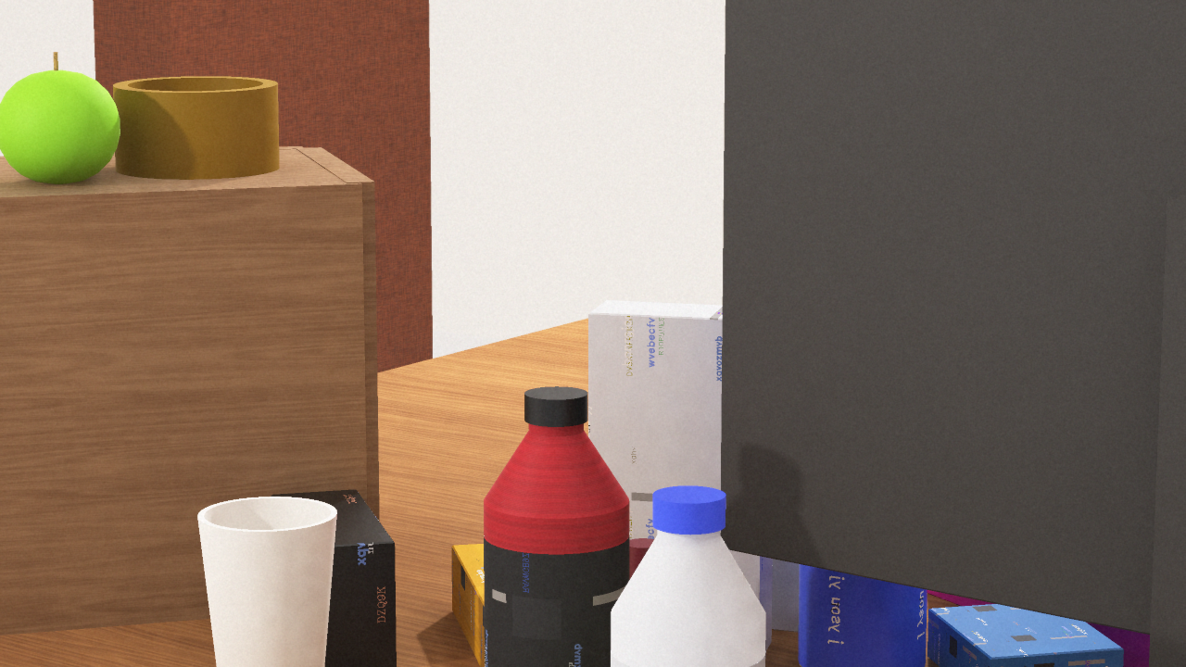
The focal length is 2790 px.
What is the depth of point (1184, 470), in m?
1.195
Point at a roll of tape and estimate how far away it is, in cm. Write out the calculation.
Location: (197, 127)
Edges: (120, 129), (278, 126)
Size in pixels = sqrt((278 - 120)^2 + (129 - 126)^2) = 158 px
True size ≈ 8.7 cm
Distance = focal length * true size / size in pixels = 2790 * 8.7 / 158 = 153.6 cm
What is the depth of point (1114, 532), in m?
1.251
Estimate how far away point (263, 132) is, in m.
1.559
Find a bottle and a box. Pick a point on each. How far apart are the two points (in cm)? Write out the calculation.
Bottle: pixel (553, 543), depth ≈ 129.1 cm
Box: pixel (1015, 639), depth ≈ 141.4 cm
Offset across the image ≈ 23.9 cm
Depth offset = 141.4 - 129.1 = 12.3 cm
Straight-line distance = sqrt(offset across the image^2 + depth offset^2) = sqrt(23.9^2 + 12.3^2) = 26.9 cm
